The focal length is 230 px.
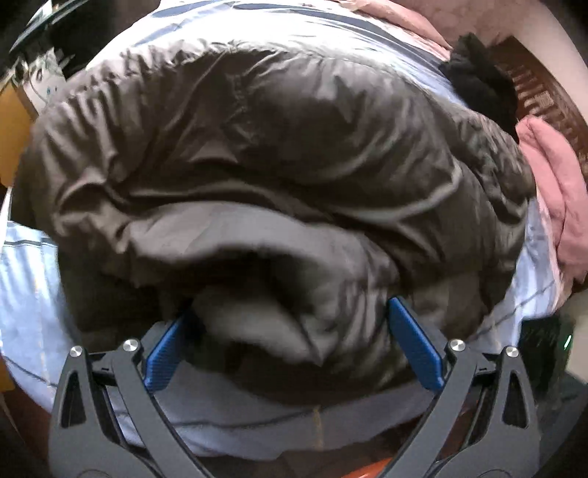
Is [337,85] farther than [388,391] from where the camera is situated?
No

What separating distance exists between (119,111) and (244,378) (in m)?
0.19

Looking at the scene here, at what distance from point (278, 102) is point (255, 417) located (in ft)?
0.68

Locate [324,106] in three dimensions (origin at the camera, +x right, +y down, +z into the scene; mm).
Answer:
(14, -59, 93)

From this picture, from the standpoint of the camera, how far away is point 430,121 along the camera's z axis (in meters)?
0.11

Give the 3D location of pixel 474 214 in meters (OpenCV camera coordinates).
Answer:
(0.117, -0.012, 0.112)

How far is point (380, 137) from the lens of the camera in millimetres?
101

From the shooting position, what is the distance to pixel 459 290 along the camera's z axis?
0.12 m

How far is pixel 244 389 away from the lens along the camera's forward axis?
0.14 meters

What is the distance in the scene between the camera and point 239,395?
134mm

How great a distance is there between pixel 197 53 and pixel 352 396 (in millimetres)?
265

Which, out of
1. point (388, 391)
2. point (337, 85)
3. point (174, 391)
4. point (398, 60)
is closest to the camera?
point (337, 85)

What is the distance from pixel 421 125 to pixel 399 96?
21 millimetres

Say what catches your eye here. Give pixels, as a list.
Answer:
- striped bedsheet [30, 279]

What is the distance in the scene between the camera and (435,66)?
1.599 feet

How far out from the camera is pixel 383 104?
99 millimetres

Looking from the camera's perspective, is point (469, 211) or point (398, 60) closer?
point (469, 211)

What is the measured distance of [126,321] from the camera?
0.367 ft
